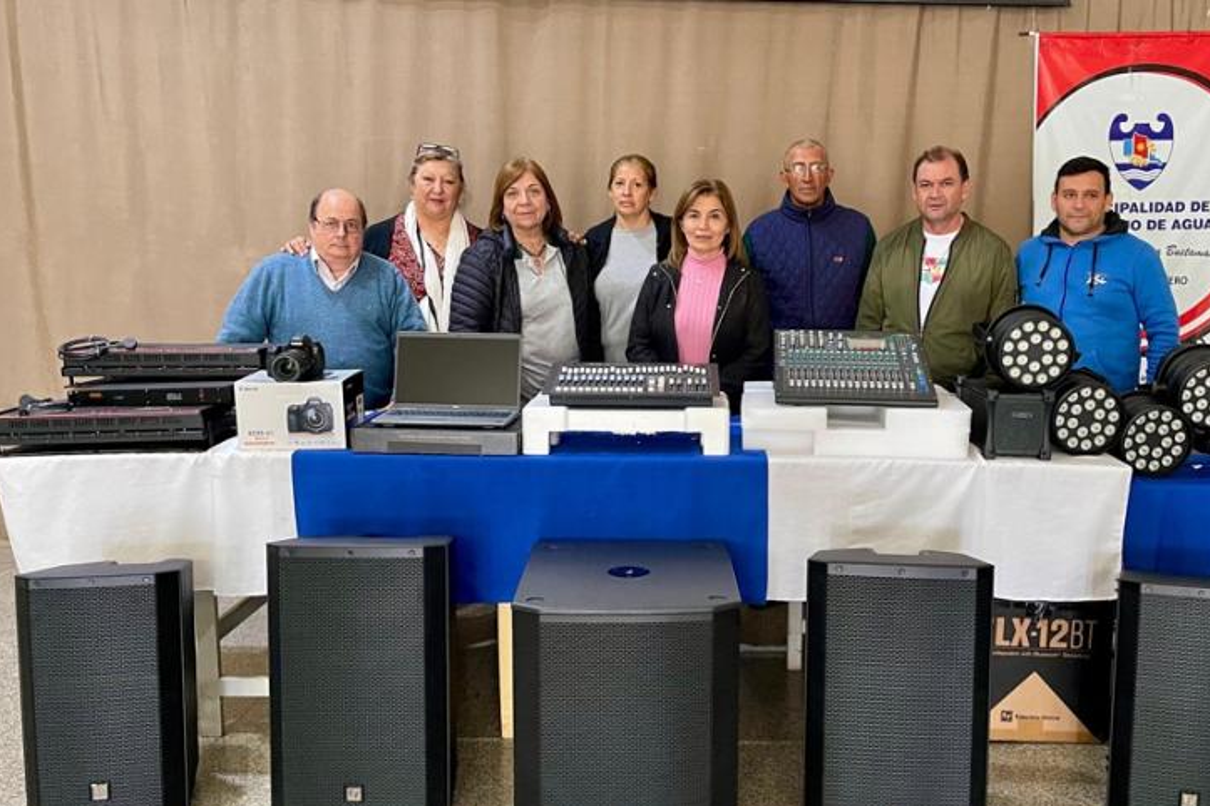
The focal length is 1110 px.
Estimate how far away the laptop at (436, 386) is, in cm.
272.5
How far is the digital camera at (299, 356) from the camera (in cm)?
261.5
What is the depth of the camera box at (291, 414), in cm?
260.4
